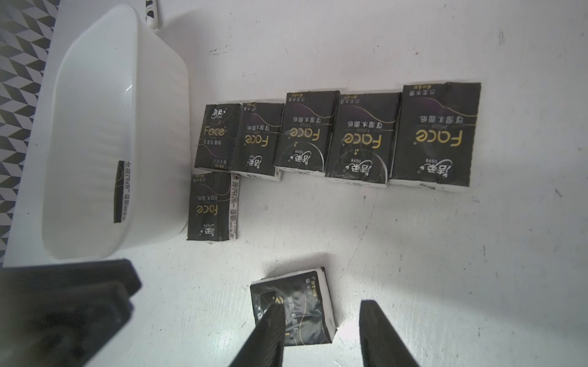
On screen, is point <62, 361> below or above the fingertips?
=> below
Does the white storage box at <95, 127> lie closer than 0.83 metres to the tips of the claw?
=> yep
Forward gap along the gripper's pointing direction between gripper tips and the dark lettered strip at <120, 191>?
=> 5.0 inches
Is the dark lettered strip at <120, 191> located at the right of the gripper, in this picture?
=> nope
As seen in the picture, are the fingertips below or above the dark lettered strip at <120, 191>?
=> below
